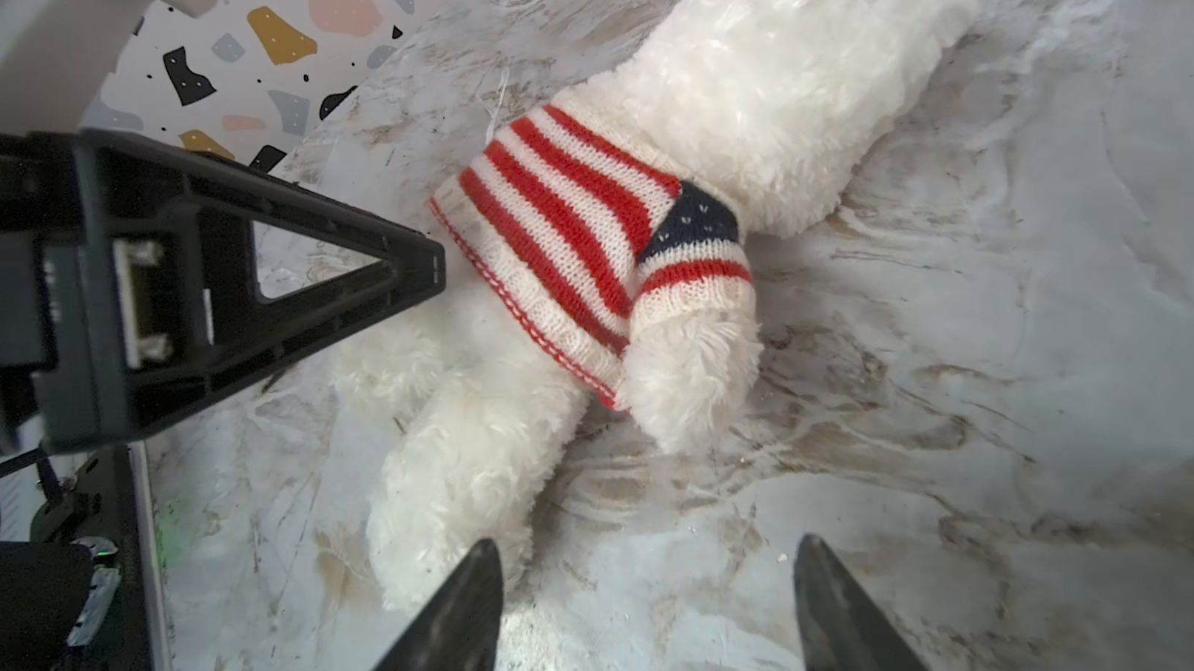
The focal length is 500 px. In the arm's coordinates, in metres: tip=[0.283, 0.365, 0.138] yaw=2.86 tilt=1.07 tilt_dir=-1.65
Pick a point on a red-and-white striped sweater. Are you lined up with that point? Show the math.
Red-and-white striped sweater: pixel (602, 245)
Spot straight below the gripper: (751, 587)
Gap right in the picture ≈ -0.024 m
Gap up in the picture ≈ 0.093 m
Picture right, in the arm's axes = (cos(yaw), sin(yaw)) = (cos(2.86), sin(2.86)) = (-0.961, 0.278)
Picture up, in the arm's axes = (-sin(yaw), cos(yaw)) = (-0.278, -0.961)
Move = gap right * picture right + gap up * picture up = -0.024 * (-0.961, 0.278) + 0.093 * (-0.278, -0.961) = (-0.003, -0.096) m
Target = tip + move = (0.283, 0.365) + (-0.003, -0.096) = (0.280, 0.269) m
Distance to move = sqrt((-0.003)^2 + (-0.096)^2) = 0.096 m
Lined up (within 0.02 m)? 0.096 >= 0.02, so no
